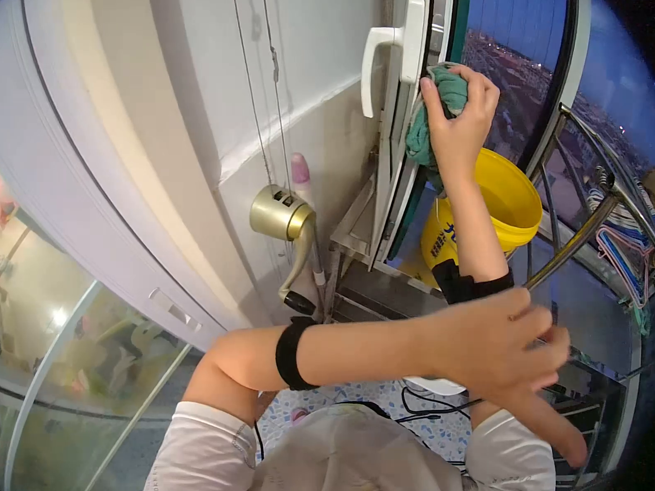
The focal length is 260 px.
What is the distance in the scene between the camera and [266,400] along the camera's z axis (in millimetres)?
1207

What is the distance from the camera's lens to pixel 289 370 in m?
0.214

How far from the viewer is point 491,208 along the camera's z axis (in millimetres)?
515

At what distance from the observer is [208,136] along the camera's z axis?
0.254 metres

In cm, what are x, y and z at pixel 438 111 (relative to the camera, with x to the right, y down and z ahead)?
(12.4, -14.4, 23.1)

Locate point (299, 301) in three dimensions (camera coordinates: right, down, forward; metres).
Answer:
(-0.045, 0.092, 0.408)

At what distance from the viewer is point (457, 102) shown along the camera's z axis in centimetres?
20.6

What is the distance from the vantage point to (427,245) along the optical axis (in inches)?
24.37

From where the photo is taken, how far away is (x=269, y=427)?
1.129 m

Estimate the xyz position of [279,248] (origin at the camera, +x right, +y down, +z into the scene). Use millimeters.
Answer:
(-98, 5, 520)

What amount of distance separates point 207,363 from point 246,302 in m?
0.256

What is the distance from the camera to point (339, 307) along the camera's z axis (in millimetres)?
1223

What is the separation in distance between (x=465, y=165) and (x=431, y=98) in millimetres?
82

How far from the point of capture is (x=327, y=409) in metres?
0.484
